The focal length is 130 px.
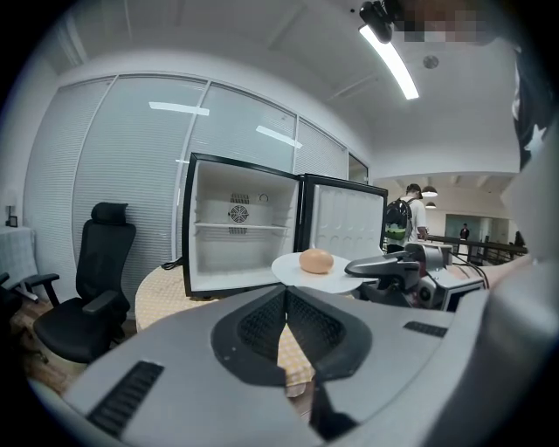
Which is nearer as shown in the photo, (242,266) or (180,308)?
(180,308)

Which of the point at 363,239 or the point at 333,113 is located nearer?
the point at 363,239

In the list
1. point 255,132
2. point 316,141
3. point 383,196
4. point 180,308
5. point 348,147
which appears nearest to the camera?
point 180,308

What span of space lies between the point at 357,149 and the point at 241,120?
2200mm

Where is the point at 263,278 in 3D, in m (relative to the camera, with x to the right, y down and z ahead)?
(-0.075, 0.228, 0.521)

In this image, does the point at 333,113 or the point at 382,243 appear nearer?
the point at 382,243

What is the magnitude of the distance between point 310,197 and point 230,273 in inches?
17.76

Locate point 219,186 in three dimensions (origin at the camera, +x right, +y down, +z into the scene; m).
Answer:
(-0.277, -0.166, 0.550)

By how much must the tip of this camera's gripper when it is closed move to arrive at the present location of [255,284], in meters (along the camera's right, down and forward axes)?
(-0.106, 0.177, 0.357)

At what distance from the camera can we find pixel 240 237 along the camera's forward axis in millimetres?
631

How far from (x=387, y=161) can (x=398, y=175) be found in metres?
0.398

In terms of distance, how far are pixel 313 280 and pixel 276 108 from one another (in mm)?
1802

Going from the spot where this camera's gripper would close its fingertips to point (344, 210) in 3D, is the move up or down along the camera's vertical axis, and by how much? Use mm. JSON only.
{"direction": "up", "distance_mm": 104}

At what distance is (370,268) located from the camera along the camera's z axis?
0.165m

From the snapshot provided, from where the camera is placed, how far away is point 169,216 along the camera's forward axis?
87.1cm

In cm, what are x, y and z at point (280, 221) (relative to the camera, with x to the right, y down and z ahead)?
(-0.3, -0.9, 61.4)

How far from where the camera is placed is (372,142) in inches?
98.68

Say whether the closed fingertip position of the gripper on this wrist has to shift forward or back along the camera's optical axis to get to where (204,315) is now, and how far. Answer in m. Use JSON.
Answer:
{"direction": "back", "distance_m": 0.048}

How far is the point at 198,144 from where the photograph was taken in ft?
3.025

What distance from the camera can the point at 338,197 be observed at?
0.503 meters

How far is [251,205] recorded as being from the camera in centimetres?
64.7

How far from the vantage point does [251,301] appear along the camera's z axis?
0.270 feet

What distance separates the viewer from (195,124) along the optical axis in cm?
87.6

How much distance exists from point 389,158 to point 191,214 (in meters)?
3.510

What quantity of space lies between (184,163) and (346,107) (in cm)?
291.4

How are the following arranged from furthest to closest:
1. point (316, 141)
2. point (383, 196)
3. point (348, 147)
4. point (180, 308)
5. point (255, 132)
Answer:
point (348, 147)
point (316, 141)
point (255, 132)
point (383, 196)
point (180, 308)

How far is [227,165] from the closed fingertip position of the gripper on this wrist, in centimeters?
41.2
